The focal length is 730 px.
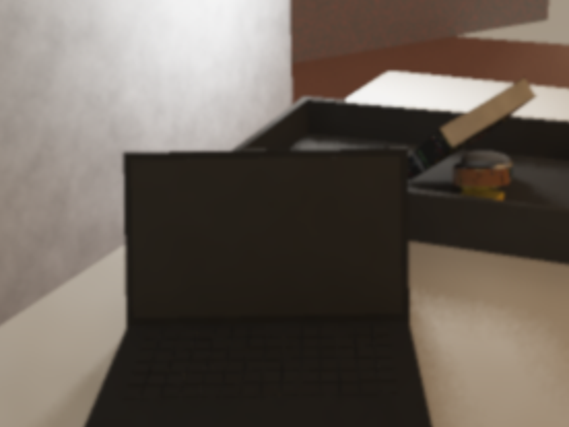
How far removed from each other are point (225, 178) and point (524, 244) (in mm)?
419

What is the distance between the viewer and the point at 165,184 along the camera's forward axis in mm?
822

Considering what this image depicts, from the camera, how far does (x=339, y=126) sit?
56.10 inches

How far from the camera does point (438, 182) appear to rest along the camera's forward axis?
121.0 cm

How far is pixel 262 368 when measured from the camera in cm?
76.9

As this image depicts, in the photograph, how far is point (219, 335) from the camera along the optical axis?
0.822 m

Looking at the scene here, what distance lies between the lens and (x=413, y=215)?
3.318 feet

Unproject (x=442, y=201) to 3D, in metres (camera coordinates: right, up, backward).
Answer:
(0.214, 0.017, -0.986)

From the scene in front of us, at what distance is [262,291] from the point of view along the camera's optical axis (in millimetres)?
835

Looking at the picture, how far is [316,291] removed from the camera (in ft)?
2.729

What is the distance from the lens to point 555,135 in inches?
49.99

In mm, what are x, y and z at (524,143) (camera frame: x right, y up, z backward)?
(436, 126, -1297)

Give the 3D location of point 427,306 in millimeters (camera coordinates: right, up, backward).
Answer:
(171, -109, -880)

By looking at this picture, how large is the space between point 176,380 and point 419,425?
0.789 feet
